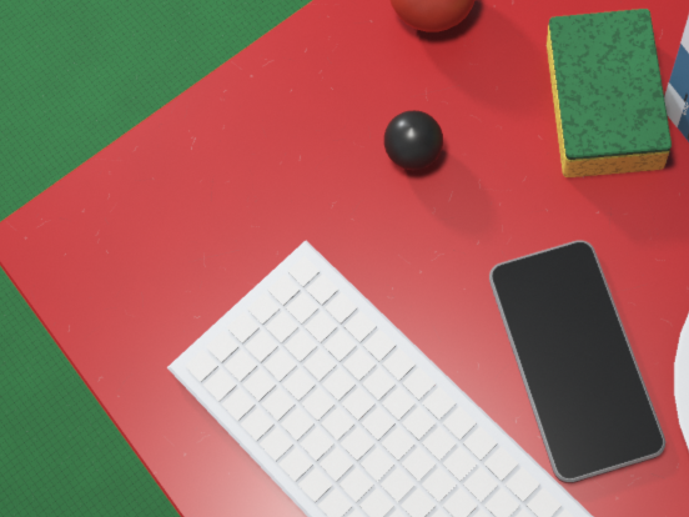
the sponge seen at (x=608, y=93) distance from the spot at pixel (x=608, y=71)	1.7 cm
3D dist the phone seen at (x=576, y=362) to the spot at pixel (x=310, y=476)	19.3 cm
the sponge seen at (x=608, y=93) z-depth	83.3 cm
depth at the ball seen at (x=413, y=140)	83.3 cm
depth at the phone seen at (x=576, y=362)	79.8 cm
